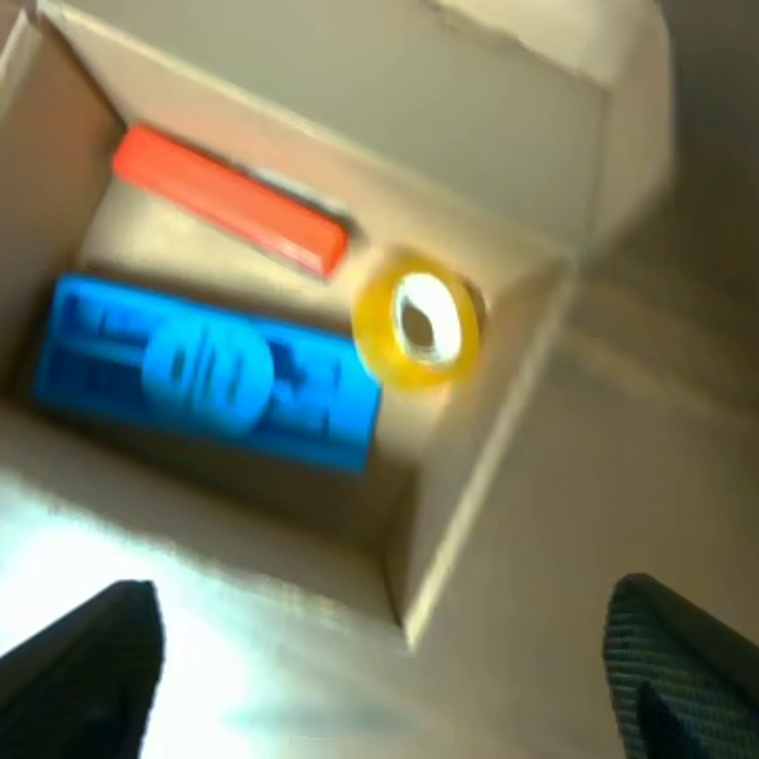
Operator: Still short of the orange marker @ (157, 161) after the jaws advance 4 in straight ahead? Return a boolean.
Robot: True
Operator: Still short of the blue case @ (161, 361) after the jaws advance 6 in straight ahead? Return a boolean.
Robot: True
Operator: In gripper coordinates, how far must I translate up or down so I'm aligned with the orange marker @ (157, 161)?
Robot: Up 1.4 in.
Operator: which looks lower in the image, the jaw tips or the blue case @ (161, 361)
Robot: The jaw tips.
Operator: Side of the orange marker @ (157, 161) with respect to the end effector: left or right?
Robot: Left.
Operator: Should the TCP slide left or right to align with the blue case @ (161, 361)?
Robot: Left.
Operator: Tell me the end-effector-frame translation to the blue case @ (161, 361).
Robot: Left 3.6 in, then down 1.6 in, then forward 7.3 in.
